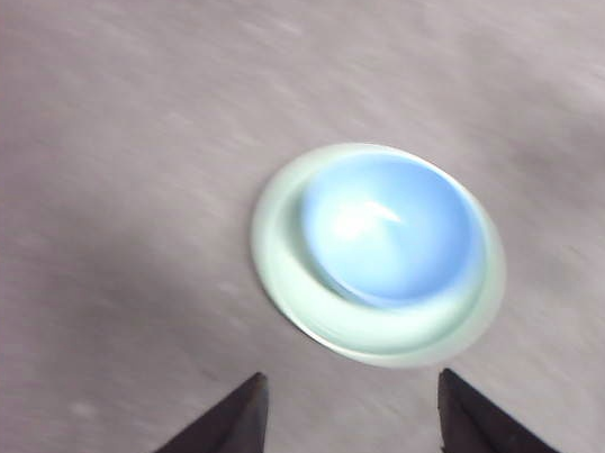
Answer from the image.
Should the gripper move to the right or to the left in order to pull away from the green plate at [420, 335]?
left

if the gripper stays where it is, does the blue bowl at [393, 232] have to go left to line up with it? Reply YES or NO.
YES

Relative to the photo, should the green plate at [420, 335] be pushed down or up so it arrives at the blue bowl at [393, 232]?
up

